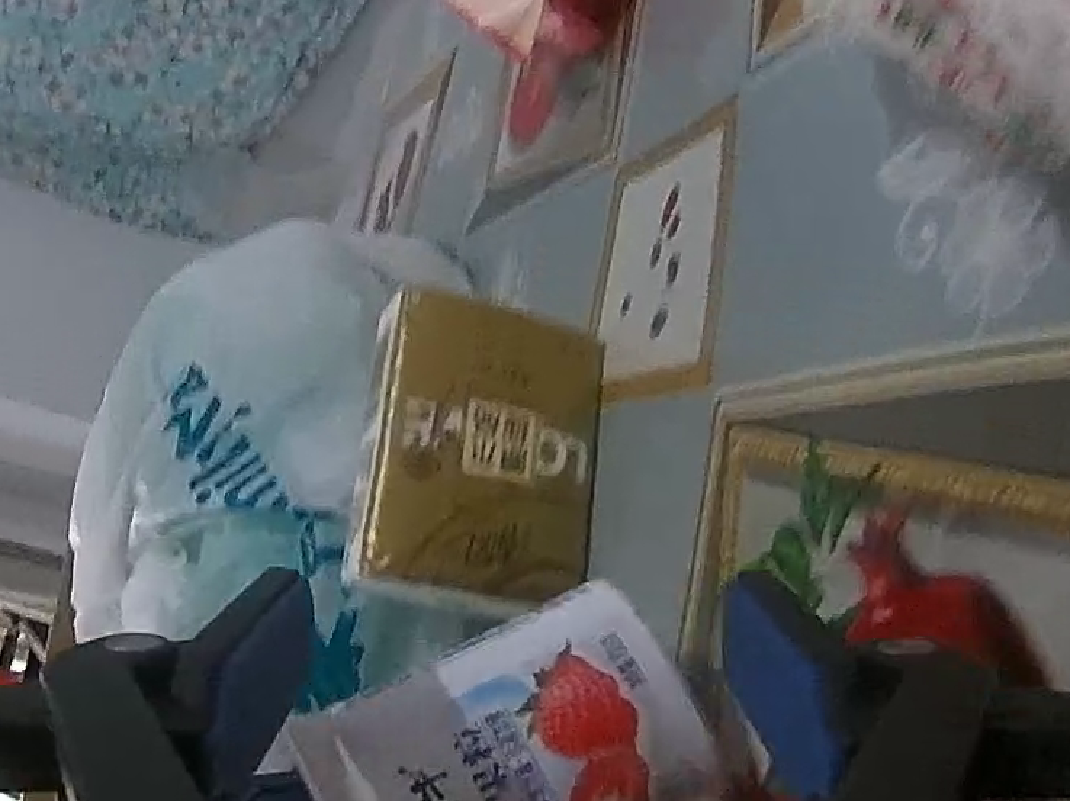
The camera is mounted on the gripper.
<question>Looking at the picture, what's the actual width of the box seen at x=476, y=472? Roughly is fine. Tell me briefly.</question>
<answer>Roughly 2 inches.</answer>
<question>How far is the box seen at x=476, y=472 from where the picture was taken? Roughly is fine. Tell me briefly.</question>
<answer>Approximately 10 inches.</answer>
